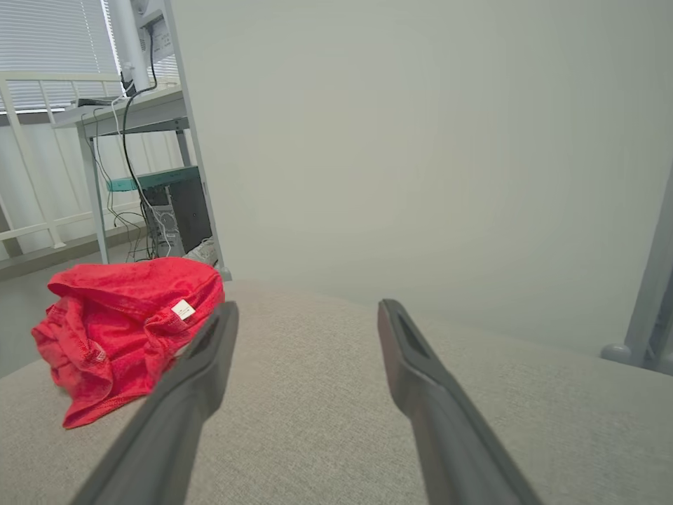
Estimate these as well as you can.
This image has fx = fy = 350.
[INFO] camera-to-surface at [66, 79] distance: 211.1 cm
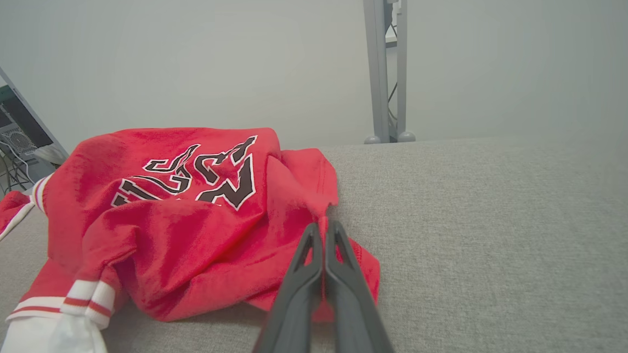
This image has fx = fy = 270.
[INFO] camera-to-surface at [151, 242] distance: 16.8 cm
